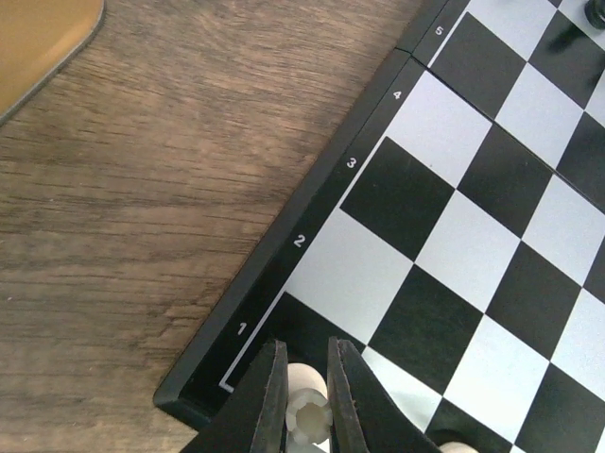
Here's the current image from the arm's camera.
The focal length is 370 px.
Between pixel x=186, y=153 and pixel x=258, y=116, what's the distance?
(A) 29 millimetres
(B) 17 millimetres
(C) 10 millimetres
A
In this picture, how far from the camera is pixel x=102, y=195?
(A) 16 millimetres
(B) 61 millimetres
(C) 31 millimetres
(D) 119 millimetres
D
Give an estimate of the distance between pixel x=468, y=363 and pixel x=514, y=115.
(A) 159 millimetres
(B) 33 millimetres
(C) 56 millimetres
(D) 94 millimetres
D
Pixel x=102, y=195 from pixel x=18, y=174, distance?
(A) 14 millimetres
(B) 8 millimetres
(C) 25 millimetres
(D) 44 millimetres
C
From where this photo was taken, how far away is pixel x=514, y=115?
(A) 95 millimetres
(B) 141 millimetres
(C) 44 millimetres
(D) 65 millimetres
B
